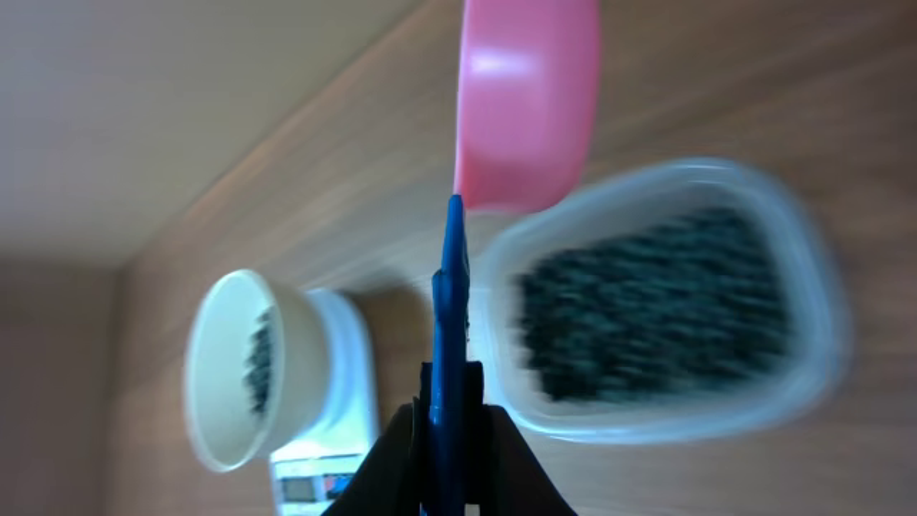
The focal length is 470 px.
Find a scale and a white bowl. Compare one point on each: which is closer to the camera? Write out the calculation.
Scale: pixel (317, 460), depth ≈ 43.0 cm
White bowl: pixel (674, 188), depth ≈ 21.6 cm
Compare the depths: 21.6 < 43.0
Closer: white bowl
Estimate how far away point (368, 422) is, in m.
0.398
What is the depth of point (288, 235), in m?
0.564
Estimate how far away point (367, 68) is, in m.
0.506
